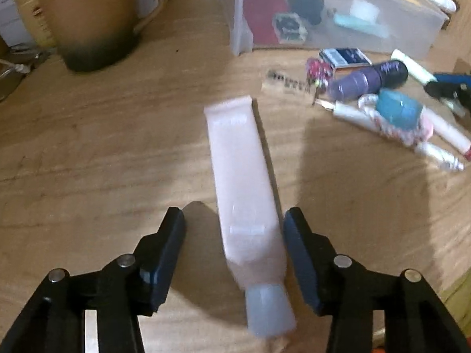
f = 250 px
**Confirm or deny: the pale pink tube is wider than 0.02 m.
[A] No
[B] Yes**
[B] Yes

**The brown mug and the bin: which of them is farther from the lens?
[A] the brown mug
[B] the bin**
[B] the bin

